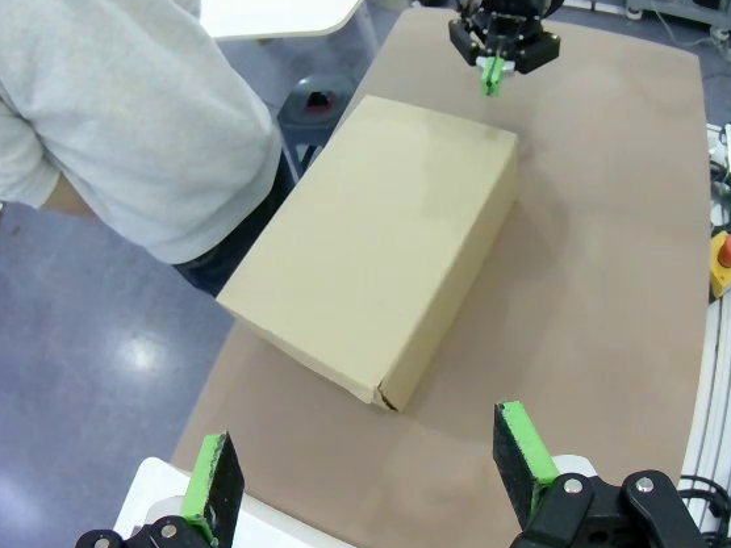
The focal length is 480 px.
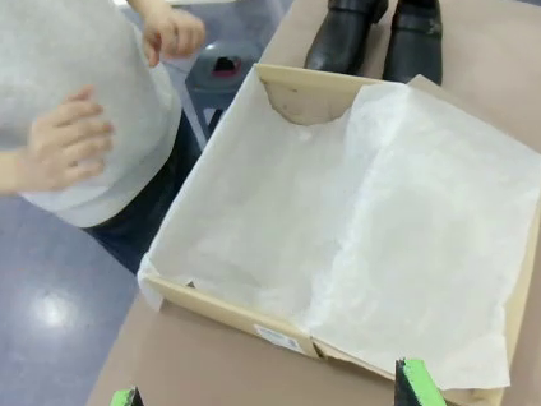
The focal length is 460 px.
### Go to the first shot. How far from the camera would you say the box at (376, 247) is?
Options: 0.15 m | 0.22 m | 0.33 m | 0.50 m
0.50 m

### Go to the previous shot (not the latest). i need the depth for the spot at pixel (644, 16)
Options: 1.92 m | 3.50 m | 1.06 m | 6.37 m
1.92 m

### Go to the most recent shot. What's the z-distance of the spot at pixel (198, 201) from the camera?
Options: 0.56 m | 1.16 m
0.56 m

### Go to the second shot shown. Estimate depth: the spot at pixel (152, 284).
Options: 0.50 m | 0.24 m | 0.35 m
0.50 m

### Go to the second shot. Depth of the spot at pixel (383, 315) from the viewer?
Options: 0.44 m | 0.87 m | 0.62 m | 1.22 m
0.44 m

